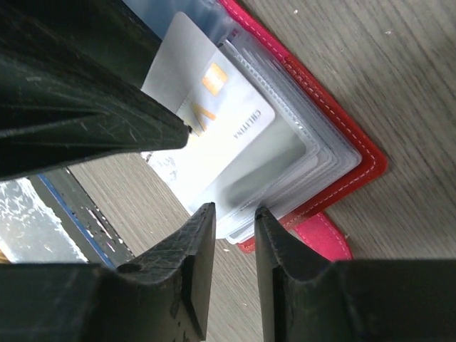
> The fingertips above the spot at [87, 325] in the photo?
yes
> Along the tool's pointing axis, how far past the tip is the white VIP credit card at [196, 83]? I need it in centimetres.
2.7 cm
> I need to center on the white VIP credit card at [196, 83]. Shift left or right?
left
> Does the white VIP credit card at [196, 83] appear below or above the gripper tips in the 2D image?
above
